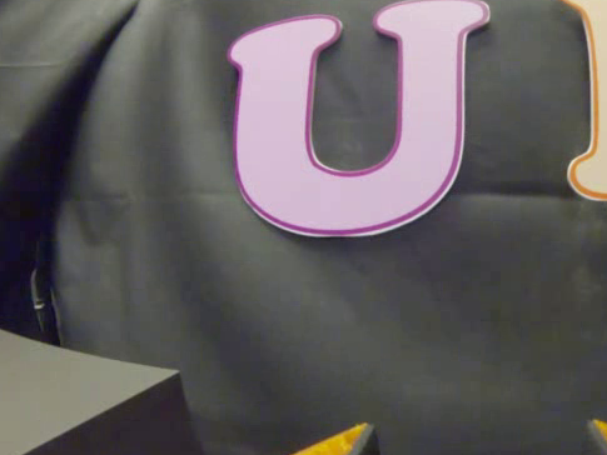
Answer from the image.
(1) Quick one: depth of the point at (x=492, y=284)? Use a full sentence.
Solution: The point at (x=492, y=284) lies at roughly 0.361 m from the camera.
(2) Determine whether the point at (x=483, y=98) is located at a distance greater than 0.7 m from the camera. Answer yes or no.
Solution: no
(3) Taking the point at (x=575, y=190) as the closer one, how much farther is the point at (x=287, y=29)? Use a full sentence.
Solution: The distance from the camera to the point at (x=287, y=29) exceeds that to the point at (x=575, y=190) by 0.132 m.
